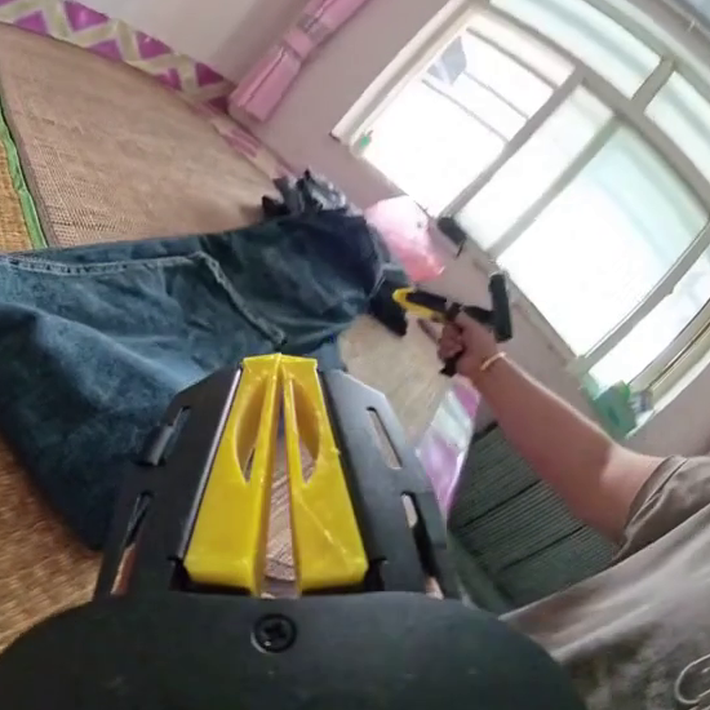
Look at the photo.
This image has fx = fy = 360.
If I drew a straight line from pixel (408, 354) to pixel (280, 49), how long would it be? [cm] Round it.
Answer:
roughly 189 cm
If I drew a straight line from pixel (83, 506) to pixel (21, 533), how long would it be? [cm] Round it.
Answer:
roughly 4 cm
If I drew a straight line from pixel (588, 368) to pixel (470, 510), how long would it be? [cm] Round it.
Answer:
roughly 88 cm
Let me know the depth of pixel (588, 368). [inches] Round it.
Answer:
roughly 63 in
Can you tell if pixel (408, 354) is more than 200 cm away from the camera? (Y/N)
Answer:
N
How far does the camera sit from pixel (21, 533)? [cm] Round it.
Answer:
roughly 13 cm
